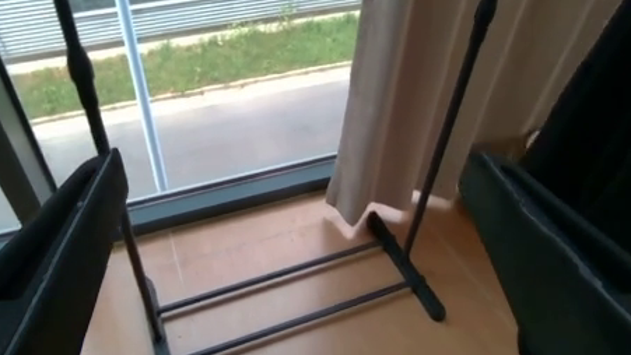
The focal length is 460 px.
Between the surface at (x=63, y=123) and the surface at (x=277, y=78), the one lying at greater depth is the surface at (x=277, y=78).
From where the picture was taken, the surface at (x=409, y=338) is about 1.29 meters away.
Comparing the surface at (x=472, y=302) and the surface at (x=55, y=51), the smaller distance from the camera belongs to the surface at (x=55, y=51).
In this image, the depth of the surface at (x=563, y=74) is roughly 1.32 meters.
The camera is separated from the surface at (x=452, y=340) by 1.30 meters.
